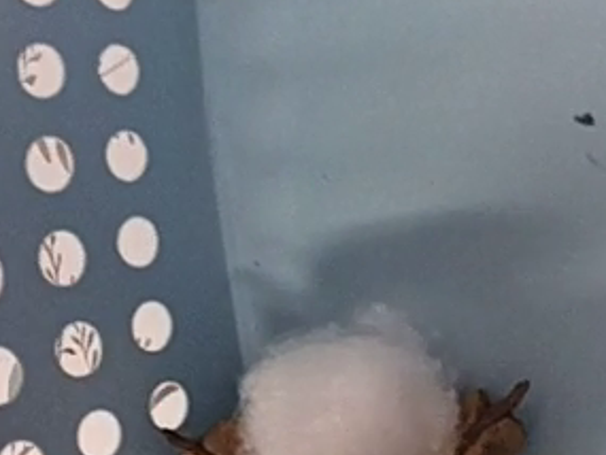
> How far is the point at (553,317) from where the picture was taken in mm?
103
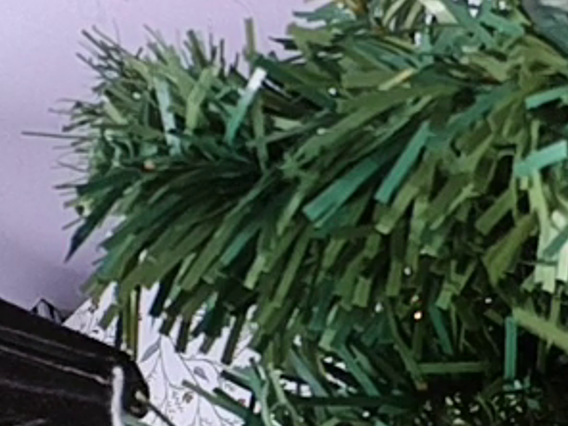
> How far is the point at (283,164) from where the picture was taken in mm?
92
